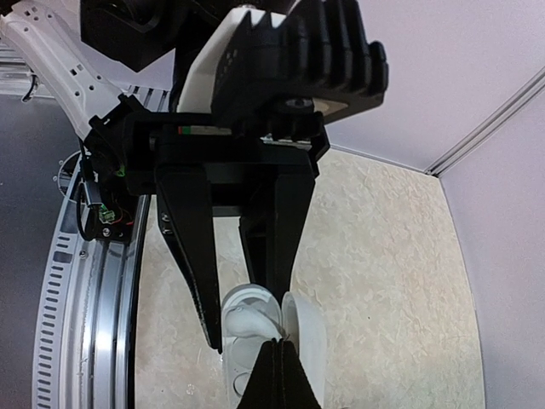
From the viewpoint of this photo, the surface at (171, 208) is 10.8 cm away.
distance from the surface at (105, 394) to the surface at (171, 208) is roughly 32.9 cm
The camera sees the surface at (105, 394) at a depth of 26.3 cm.
